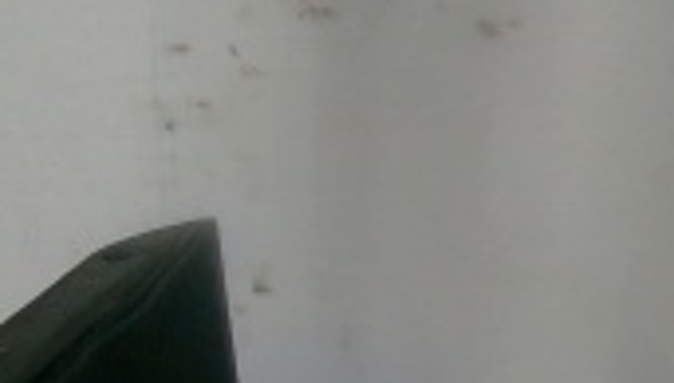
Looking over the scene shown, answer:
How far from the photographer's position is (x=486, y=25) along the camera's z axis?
333 millimetres

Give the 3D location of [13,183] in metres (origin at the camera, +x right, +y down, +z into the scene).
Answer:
(-0.131, -0.003, 0.397)

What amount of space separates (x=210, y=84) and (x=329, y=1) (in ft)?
0.196

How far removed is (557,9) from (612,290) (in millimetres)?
116

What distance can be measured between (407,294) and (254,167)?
0.082 m

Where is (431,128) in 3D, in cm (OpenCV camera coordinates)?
(3.9, -2.5, 34.6)

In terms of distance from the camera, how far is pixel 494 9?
1.087 feet

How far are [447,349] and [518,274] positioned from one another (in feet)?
0.148

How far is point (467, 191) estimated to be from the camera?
348 millimetres

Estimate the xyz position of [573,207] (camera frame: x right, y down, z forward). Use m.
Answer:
(0.096, 0.006, 0.337)

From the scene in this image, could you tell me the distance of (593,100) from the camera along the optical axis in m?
0.328

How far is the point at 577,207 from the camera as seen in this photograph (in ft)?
1.106

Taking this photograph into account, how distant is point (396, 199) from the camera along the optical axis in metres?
0.356

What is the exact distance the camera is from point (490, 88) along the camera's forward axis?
0.337 meters

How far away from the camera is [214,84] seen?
0.367 metres

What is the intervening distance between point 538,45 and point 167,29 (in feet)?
0.489

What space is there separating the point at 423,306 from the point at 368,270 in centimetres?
2.7

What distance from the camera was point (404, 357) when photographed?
0.368 metres
